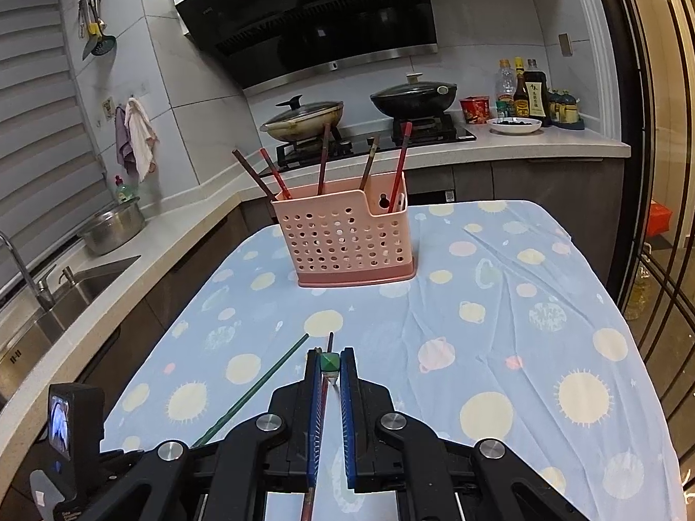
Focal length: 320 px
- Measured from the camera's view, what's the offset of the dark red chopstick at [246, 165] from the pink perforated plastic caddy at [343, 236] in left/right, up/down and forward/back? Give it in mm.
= 130 left, 93 up, 45 back
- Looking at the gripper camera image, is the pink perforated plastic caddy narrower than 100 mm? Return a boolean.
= False
